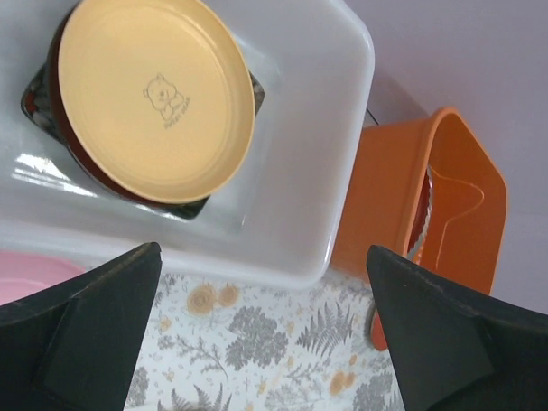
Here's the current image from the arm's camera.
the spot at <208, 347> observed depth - 17.7 inches.
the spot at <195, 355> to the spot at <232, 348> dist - 2.3 inches.
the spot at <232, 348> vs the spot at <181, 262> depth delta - 8.0 inches.
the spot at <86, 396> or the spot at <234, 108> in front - The spot at <86, 396>.
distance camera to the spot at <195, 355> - 17.2 inches.
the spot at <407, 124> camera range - 19.3 inches.
